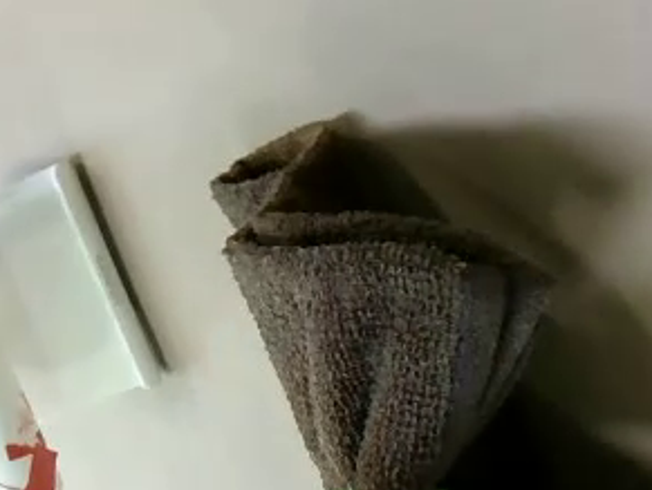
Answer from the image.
(1) How far does the cloth at pixel [386, 316] lie from the point of view of this shot? Measure in millimeters. A rough figure will do. Return JSON.
Solution: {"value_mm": 131}
(2) how far away is the spot at [601, 399] from the camera in this shot
Measure in millimeters. A rough figure will do. Return JSON.
Solution: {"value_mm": 181}
(3) What is the range offset of the spot at [446, 88] behind the spot at [599, 57]? Measure in millimeters. A rough figure will do. Return JSON.
Solution: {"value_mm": 31}
(4) What distance is the spot at [541, 343] from the camera at? Measure in millimeters. A rough figure will do. Return JSON.
Solution: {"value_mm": 190}
(5) Between the spot at [231, 63] and the spot at [317, 403], which is further from where the shot was taken? Return JSON.
Solution: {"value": "spot at [231, 63]"}
(6) Could you work out the distance between the spot at [446, 88] and the cloth at pixel [386, 316]? Measure in millimeters. A rough figure will do. Return JSON.
Solution: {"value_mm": 72}
